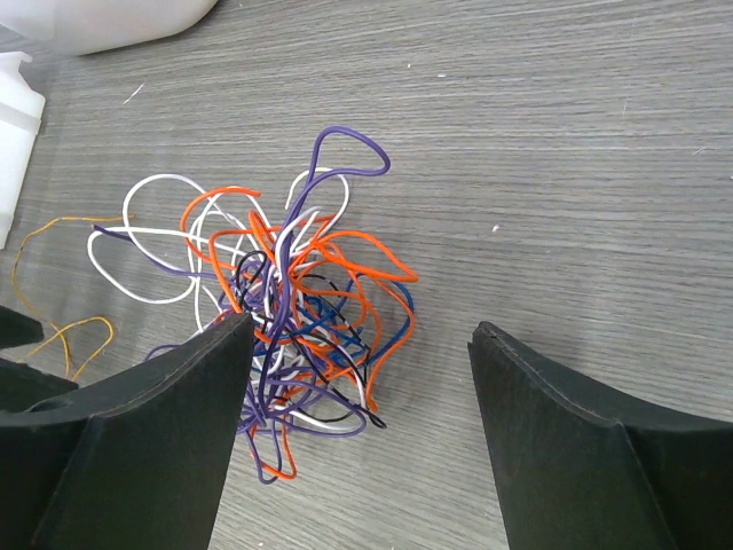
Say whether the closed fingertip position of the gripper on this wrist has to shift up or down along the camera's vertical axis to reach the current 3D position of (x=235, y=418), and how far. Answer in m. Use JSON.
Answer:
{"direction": "down", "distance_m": 0.024}

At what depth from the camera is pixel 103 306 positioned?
1.060 ft

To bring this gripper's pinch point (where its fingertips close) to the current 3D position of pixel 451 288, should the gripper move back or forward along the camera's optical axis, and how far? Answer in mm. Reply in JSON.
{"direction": "forward", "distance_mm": 66}

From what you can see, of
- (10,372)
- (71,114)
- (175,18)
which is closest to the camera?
(10,372)

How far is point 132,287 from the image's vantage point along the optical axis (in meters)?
0.31

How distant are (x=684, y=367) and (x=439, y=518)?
120 millimetres

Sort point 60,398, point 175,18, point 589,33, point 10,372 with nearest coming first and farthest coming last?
1. point 60,398
2. point 589,33
3. point 10,372
4. point 175,18

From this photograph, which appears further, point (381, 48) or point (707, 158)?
point (381, 48)

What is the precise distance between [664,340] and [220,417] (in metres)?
0.17

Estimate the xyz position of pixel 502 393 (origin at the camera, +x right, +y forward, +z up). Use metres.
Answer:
(0.034, 0.115, -0.031)

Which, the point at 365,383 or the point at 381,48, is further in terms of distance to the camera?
the point at 381,48

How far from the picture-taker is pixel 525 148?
212 mm

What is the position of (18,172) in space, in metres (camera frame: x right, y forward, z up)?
(-0.309, 0.393, 0.090)

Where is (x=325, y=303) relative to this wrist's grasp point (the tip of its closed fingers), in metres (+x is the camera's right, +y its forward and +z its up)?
(-0.019, 0.082, 0.003)

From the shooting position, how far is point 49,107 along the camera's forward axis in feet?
1.32

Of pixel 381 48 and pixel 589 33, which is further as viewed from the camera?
pixel 381 48

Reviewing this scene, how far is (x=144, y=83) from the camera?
34.8cm

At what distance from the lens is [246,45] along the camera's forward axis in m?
0.31

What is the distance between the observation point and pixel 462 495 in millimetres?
197

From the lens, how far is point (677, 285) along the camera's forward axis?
17.7 centimetres

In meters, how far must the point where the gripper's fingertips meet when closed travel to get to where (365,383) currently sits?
0.08

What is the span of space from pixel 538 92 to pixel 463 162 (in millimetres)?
48

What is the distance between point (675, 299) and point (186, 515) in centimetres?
18.5

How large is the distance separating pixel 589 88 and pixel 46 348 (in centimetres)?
40.4

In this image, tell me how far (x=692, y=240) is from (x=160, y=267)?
296 mm

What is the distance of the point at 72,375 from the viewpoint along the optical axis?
1.065 ft

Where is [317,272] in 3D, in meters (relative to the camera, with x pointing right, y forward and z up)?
(-0.028, 0.250, 0.001)
